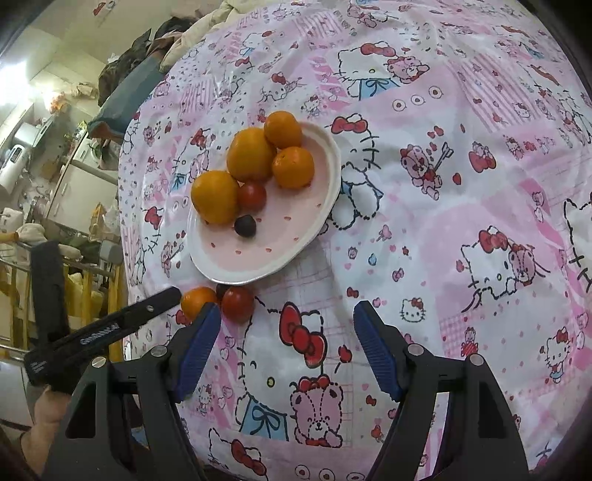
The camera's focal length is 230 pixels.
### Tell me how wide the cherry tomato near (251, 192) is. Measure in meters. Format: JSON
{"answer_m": 0.031}

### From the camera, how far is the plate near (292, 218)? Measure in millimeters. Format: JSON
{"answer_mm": 223}

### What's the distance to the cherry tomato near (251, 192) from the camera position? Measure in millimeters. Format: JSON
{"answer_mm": 235}

